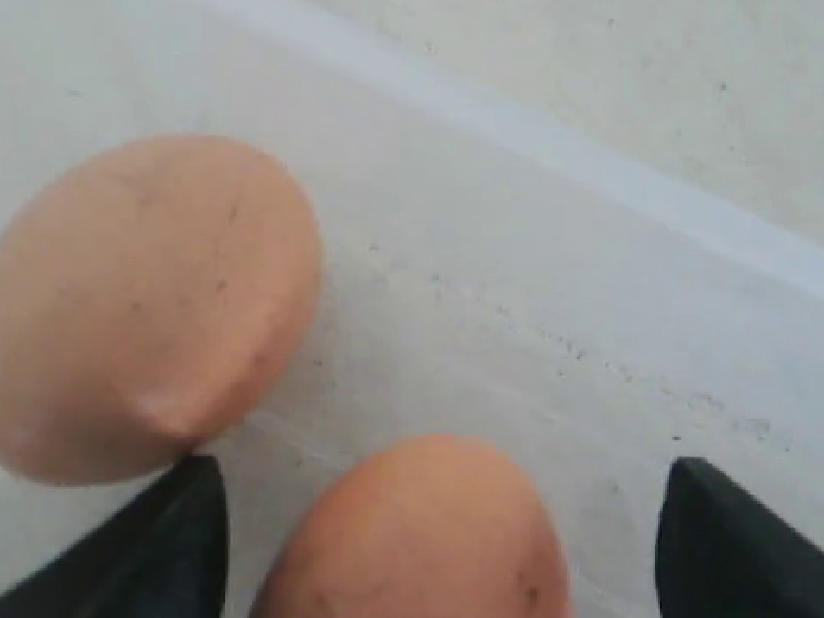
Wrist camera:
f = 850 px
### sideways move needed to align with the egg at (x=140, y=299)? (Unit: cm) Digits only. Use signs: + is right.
-4.0

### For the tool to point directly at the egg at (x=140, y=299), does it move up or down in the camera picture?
up

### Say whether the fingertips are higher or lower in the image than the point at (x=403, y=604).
higher

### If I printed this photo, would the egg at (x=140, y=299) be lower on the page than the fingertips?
no

